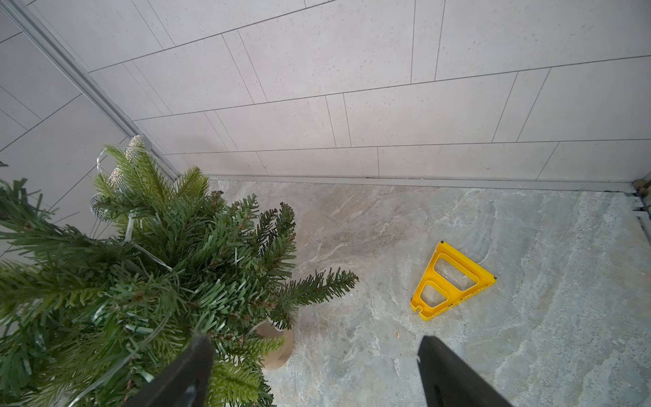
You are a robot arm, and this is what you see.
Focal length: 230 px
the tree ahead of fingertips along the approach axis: 4.0 cm
